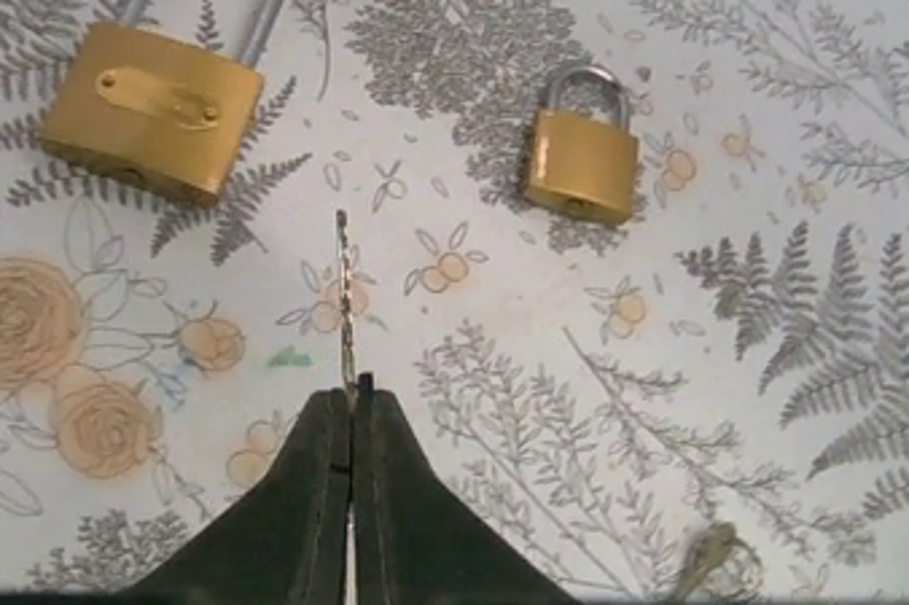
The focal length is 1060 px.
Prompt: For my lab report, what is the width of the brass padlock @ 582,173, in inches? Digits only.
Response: 1.4

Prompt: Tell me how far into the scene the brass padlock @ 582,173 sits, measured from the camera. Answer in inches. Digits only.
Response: 13.6

